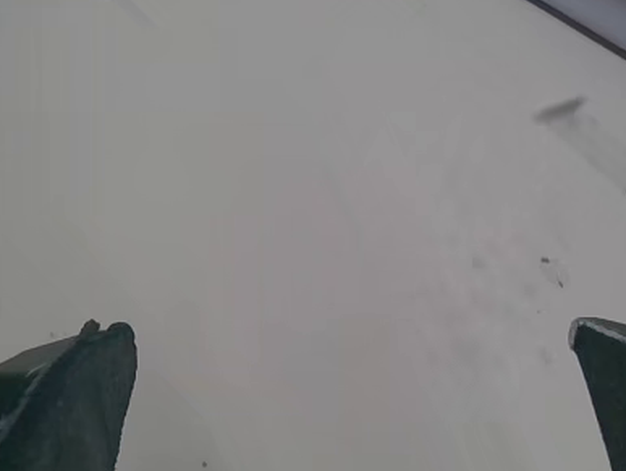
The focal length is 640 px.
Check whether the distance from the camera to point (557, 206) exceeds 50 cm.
no

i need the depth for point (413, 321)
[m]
0.221 m.

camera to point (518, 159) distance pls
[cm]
Somewhere near 31.6 cm.

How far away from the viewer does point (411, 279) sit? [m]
It's roughly 0.233 m from the lens.

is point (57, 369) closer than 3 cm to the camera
no

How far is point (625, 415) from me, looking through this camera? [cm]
About 8.4 cm from the camera.

